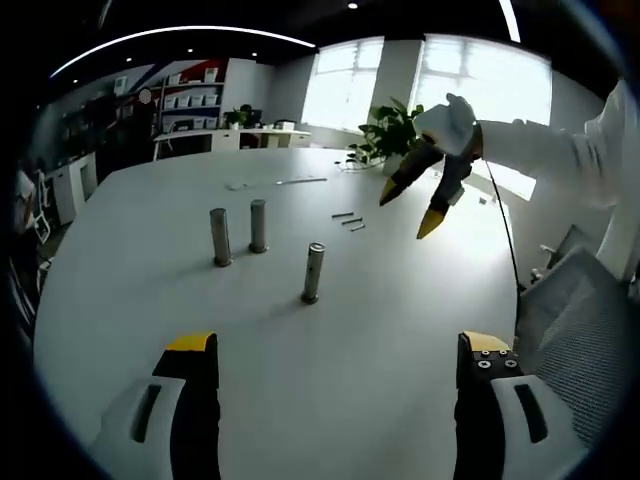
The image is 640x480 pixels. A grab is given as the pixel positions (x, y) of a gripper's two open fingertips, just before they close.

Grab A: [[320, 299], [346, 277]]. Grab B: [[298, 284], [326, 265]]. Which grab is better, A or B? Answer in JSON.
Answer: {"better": "B", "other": "misses"}

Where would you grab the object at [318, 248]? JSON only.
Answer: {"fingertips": [[294, 270], [331, 277]]}

